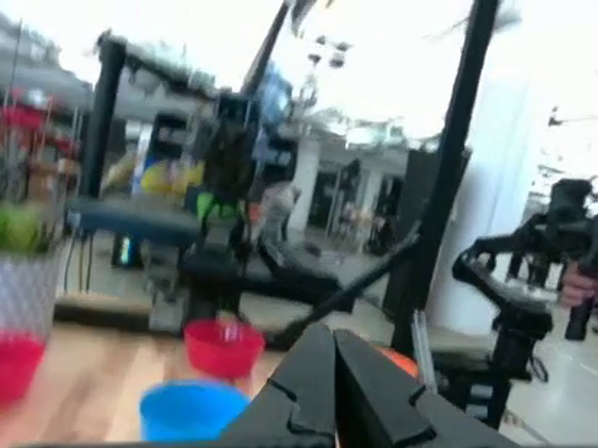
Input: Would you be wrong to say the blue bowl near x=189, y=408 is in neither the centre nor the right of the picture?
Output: no
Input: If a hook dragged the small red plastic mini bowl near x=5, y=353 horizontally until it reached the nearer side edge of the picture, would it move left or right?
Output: left
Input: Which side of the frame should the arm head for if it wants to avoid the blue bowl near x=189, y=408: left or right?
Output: right
